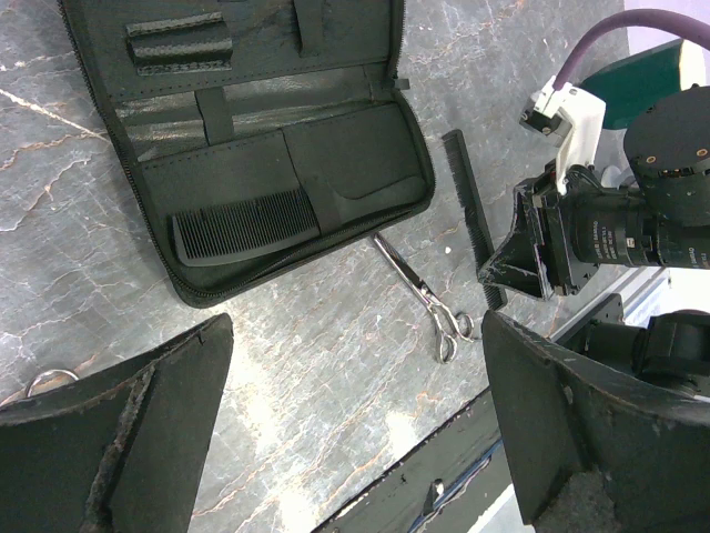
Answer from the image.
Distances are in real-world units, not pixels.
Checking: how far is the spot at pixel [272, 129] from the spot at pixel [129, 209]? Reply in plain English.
The distance separating the spot at pixel [272, 129] and the spot at pixel [129, 209] is roughly 101 mm.
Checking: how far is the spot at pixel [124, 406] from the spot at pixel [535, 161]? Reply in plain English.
The distance separating the spot at pixel [124, 406] and the spot at pixel [535, 161] is roughly 488 mm.
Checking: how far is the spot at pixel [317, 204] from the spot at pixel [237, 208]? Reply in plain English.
The distance separating the spot at pixel [317, 204] and the spot at pixel [237, 208] is roughly 57 mm.
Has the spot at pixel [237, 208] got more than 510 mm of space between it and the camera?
No.
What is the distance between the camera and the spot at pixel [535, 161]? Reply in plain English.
Along the camera's viewing axis, the spot at pixel [535, 161] is 482 mm out.
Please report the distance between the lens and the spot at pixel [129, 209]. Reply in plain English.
Measured from the camera, the spot at pixel [129, 209] is 240 mm away.
